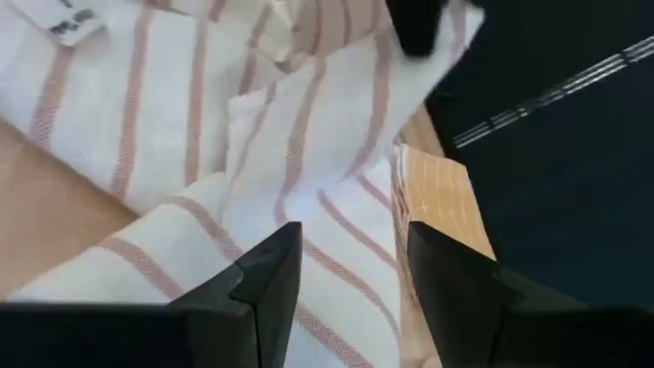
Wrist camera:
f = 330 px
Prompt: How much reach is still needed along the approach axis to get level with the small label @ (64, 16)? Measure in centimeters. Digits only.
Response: 8.4

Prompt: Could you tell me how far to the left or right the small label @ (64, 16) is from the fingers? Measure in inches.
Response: 5.5 left

